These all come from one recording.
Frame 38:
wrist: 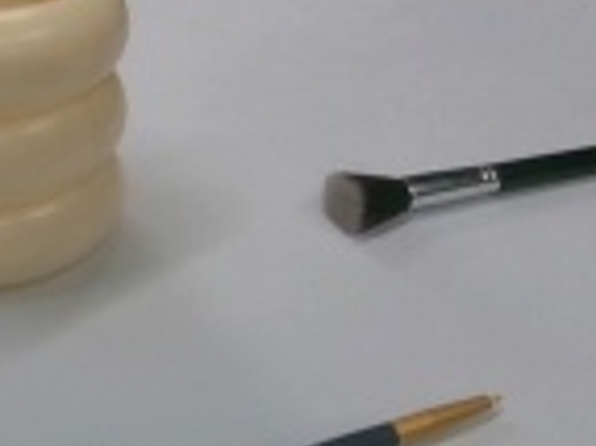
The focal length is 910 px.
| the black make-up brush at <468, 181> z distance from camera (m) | 0.386 |
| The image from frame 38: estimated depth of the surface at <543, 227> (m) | 0.383 |
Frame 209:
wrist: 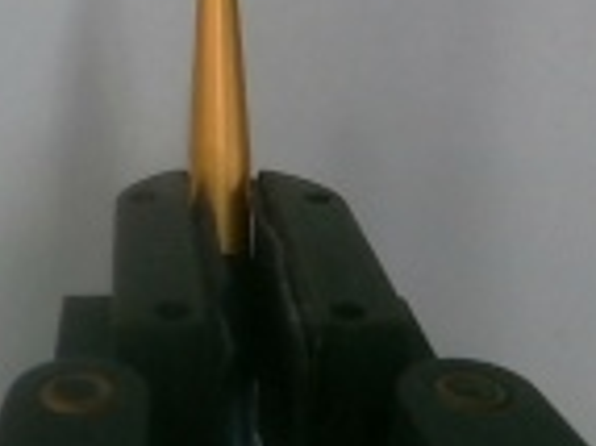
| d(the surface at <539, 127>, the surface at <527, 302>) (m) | 0.028 |
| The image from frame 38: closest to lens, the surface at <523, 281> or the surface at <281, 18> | surface at <523, 281> |
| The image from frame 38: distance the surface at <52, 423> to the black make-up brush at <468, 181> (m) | 0.204 |
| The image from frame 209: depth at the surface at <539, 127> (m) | 0.149 |
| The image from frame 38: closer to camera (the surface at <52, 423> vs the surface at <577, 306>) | surface at <52, 423> |
